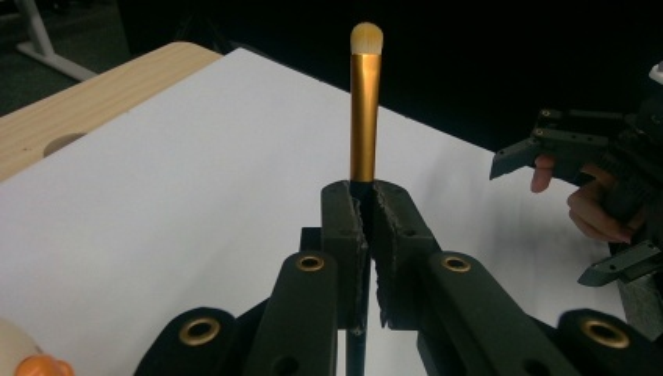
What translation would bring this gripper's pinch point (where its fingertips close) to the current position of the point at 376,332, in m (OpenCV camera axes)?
(0.022, 0.095, 0.127)

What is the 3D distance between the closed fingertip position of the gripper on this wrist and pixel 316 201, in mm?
201

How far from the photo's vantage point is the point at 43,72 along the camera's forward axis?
137.4 cm

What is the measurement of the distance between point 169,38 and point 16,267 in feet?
4.648

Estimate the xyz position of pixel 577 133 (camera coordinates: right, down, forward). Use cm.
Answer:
(18.7, -4.1, 25.6)

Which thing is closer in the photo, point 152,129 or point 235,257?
point 235,257

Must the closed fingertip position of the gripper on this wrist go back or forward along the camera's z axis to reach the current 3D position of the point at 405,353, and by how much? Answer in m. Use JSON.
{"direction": "forward", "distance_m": 0.122}

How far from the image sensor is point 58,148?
319 mm

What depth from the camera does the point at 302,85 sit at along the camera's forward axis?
439 mm

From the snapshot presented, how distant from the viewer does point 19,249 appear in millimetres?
227

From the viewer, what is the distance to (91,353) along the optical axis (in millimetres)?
196

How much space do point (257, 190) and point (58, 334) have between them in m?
0.166

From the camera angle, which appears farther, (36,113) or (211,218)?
(36,113)

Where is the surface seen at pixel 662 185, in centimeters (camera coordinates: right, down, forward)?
(21.6, -0.2, 22.0)

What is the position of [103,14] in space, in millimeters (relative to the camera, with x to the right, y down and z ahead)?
(-1204, -916, 1780)

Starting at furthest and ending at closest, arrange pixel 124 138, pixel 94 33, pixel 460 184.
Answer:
pixel 94 33 → pixel 460 184 → pixel 124 138

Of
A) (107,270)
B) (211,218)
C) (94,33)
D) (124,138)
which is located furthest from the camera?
(94,33)

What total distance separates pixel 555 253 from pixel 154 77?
19.45 inches

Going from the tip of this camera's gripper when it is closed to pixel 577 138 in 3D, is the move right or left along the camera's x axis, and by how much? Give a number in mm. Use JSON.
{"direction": "right", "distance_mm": 174}

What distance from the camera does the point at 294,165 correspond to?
339 millimetres

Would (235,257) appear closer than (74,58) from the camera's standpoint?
Yes

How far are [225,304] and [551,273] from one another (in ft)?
0.943

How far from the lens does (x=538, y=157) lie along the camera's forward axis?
0.875 ft

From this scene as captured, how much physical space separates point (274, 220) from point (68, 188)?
6.48 inches

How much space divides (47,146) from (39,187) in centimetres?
7.8

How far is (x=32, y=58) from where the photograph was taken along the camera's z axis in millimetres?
1418

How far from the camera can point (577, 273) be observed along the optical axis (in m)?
0.318
